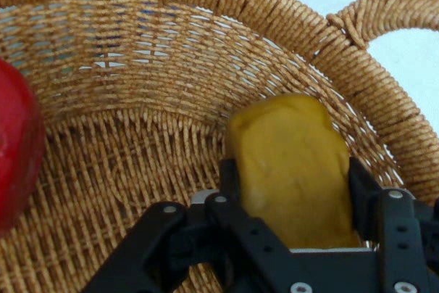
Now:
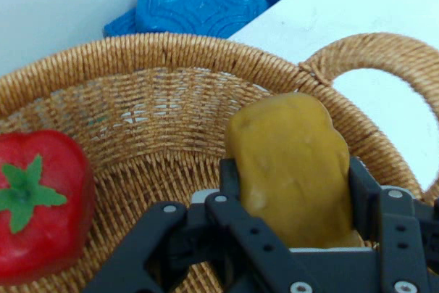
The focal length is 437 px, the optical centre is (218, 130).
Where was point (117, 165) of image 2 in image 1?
[79, 118]
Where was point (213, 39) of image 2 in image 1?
out of view
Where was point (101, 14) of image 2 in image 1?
out of view
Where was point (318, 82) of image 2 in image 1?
[350, 42]
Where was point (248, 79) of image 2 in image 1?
[259, 29]
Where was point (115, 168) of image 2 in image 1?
[76, 121]
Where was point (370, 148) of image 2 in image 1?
[406, 135]
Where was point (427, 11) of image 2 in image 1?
out of view
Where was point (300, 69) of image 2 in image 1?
[329, 23]
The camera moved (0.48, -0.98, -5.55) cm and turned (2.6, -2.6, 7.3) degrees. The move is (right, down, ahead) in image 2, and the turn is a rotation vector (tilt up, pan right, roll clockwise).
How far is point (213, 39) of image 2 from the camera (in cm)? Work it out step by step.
In image 1: out of view, so can't triangulate
Depth by eye: about 24.9 cm
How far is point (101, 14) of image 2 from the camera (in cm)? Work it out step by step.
In image 1: out of view, so can't triangulate
Depth by eye: about 47.2 cm
